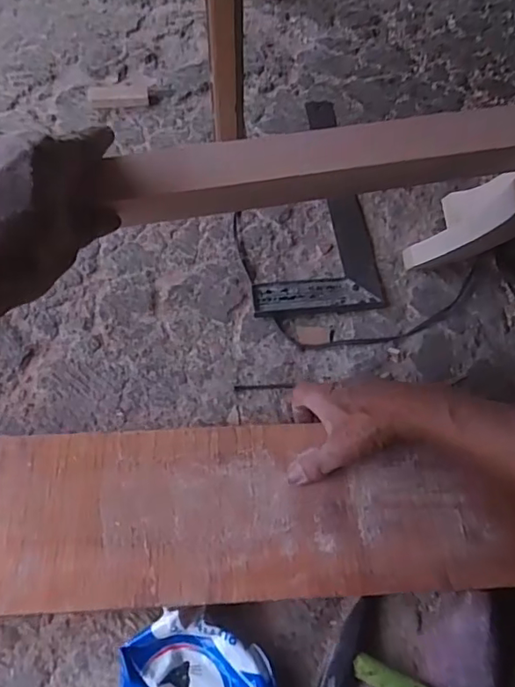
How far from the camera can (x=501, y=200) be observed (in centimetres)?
46.9

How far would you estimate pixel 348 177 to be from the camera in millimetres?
372

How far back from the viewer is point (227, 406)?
0.600 meters

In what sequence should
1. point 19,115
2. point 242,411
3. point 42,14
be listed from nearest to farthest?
1. point 242,411
2. point 19,115
3. point 42,14

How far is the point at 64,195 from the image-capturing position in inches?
11.53

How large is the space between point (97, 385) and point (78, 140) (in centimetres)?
35.0

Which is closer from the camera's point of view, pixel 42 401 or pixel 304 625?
pixel 304 625

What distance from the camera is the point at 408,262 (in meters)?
0.666

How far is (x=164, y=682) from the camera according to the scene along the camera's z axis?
0.465 meters

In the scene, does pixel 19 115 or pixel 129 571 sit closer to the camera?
pixel 129 571

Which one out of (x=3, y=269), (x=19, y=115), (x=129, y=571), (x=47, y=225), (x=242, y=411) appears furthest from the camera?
(x=19, y=115)

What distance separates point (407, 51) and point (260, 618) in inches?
32.40

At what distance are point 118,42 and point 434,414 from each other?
774 millimetres

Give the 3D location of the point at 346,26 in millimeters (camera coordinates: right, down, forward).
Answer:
(143, -507, 883)

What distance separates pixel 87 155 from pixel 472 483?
1.364 ft

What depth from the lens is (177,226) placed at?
0.709 metres

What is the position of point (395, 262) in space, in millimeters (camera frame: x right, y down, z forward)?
(173, -102, 689)

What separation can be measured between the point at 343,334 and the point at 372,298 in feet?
0.184

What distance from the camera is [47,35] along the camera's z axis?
2.825 ft

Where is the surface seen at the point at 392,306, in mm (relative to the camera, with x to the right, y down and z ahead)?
(161, -45, 660)

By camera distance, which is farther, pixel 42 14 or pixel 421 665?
pixel 42 14

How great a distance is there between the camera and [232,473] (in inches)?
19.88

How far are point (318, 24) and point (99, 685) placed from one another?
94.0cm
